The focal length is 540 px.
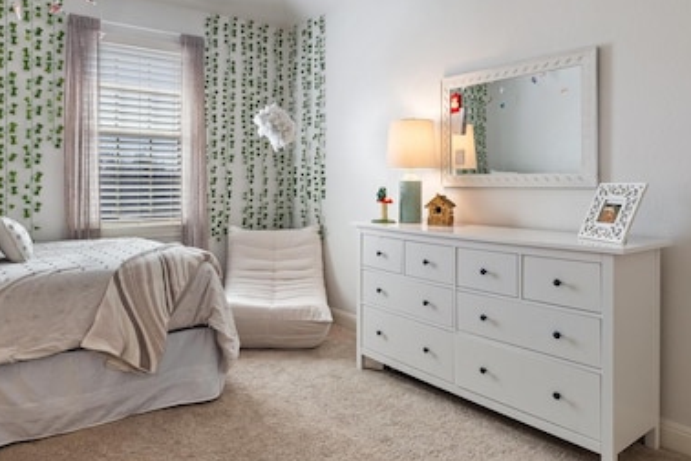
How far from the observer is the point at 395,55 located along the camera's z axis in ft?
12.1

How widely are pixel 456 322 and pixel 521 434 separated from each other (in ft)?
1.81

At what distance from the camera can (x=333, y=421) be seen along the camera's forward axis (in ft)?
8.48

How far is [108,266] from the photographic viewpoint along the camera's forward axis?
248 cm

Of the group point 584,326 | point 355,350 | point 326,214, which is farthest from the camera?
point 326,214

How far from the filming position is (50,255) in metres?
2.86

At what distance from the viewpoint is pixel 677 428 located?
8.06 ft

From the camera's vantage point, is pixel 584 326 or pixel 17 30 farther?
pixel 17 30

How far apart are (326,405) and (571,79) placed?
2032mm

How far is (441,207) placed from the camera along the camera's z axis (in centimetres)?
318

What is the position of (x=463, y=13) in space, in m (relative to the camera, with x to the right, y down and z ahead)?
(0.70, -1.31, 3.22)

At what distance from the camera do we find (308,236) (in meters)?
4.30

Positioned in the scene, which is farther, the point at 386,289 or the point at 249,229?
the point at 249,229

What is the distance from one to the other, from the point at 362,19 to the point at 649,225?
2434 millimetres

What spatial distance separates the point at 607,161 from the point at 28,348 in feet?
9.02

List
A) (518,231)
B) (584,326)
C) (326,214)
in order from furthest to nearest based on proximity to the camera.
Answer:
(326,214)
(518,231)
(584,326)

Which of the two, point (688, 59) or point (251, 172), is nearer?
point (688, 59)

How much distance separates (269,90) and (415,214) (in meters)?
1.99

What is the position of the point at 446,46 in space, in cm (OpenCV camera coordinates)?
(62, -115, 333)

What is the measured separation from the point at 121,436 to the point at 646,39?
291 centimetres

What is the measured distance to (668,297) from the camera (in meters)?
2.46

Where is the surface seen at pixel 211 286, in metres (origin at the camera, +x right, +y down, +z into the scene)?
(-0.71, 0.28, 2.75)

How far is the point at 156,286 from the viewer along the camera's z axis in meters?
2.52
